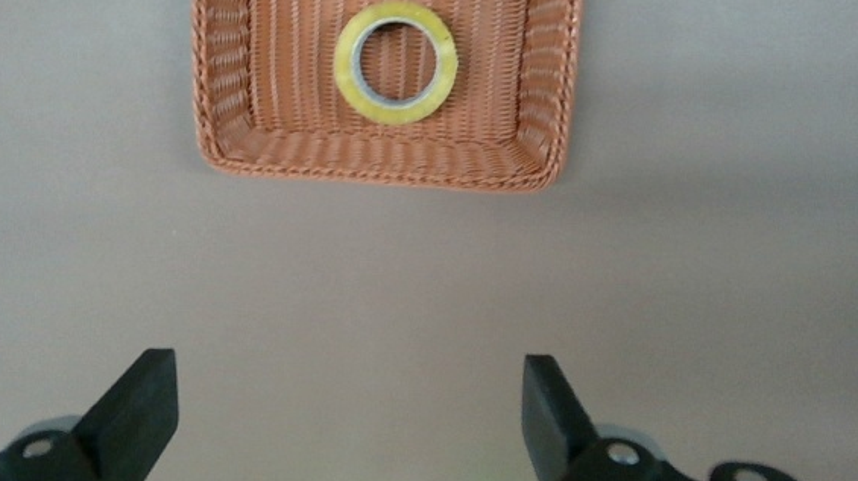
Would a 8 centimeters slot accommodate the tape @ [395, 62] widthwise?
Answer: no
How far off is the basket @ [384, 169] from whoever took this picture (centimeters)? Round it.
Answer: 56 centimeters
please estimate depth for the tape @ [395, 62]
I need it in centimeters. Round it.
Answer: 59 centimeters
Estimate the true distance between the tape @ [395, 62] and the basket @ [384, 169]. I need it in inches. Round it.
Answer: 4 inches
